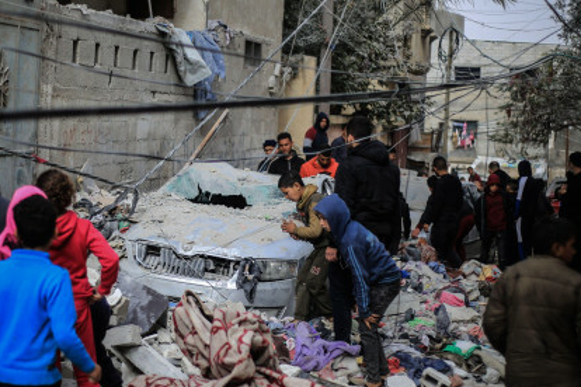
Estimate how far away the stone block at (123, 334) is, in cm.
597.7
